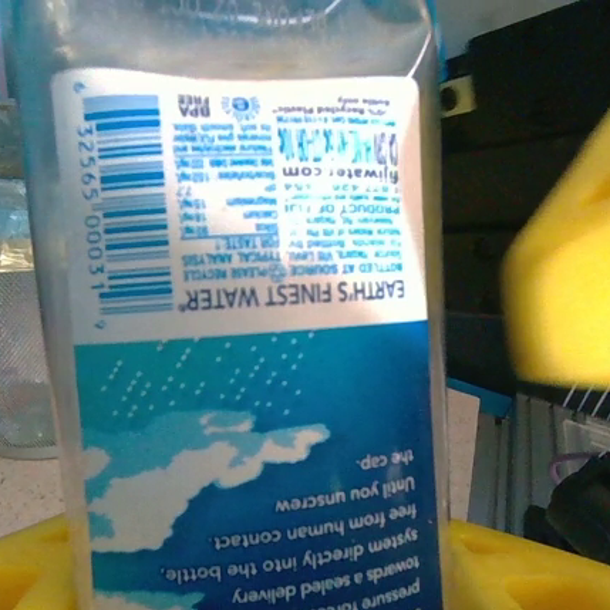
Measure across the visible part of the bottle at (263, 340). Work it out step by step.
Real size ≈ 4.4 cm
Opposite edges: (45, 345), (441, 336)
Size in the image = √((441 - 45)² + (345 - 336)²) = 396 px
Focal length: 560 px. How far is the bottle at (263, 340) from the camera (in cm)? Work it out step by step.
Distance from the camera = focal length × real size / size in the image = 560 × 4.4 / 396 = 6.2 cm
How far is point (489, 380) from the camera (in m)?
0.751
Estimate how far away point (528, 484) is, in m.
0.603
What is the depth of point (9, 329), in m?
0.456
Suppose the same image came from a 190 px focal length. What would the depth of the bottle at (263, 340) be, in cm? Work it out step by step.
Distance from the camera = focal length × real size / size in the image = 190 × 4.4 / 396 = 2.1 cm
